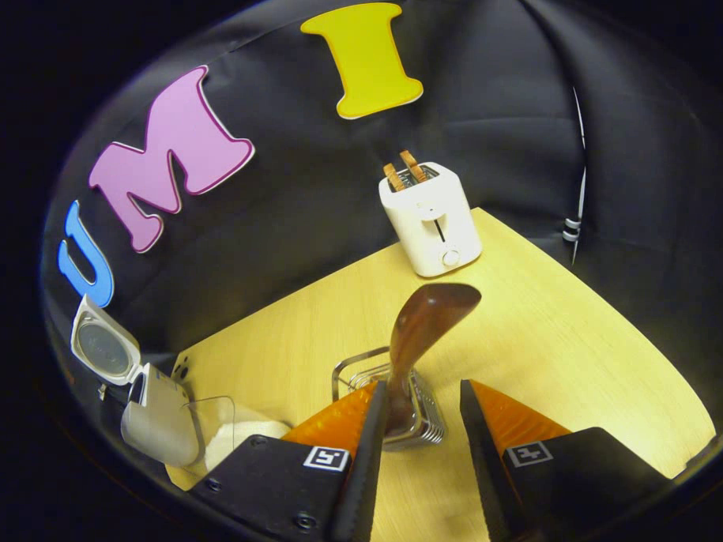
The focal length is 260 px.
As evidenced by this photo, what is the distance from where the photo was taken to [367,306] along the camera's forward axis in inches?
17.46

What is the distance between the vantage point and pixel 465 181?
0.491 m

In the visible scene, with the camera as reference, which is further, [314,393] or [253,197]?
[253,197]

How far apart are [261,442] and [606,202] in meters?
0.621

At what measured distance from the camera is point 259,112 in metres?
0.326

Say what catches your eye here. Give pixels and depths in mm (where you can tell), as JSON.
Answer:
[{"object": "wooden spoon", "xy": [418, 333]}, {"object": "chopstick holder", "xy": [427, 419], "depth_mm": 158}, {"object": "toaster", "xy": [430, 219], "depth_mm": 338}]

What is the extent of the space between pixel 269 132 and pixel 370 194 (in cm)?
25.5

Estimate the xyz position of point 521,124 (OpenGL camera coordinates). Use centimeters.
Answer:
(29.5, 34.1, -35.0)

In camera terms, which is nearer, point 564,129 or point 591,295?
point 591,295

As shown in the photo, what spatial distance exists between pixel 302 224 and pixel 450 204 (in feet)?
1.019

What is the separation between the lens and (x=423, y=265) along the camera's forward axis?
0.398 meters

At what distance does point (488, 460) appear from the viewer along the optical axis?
57mm

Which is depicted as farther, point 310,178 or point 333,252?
point 333,252

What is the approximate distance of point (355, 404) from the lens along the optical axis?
115 millimetres

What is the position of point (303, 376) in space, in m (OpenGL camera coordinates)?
(-0.101, -0.192, -0.376)

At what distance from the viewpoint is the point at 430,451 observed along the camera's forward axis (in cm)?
19.5

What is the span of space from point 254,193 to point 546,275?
0.525 meters

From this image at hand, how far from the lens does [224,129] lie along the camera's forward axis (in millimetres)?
325
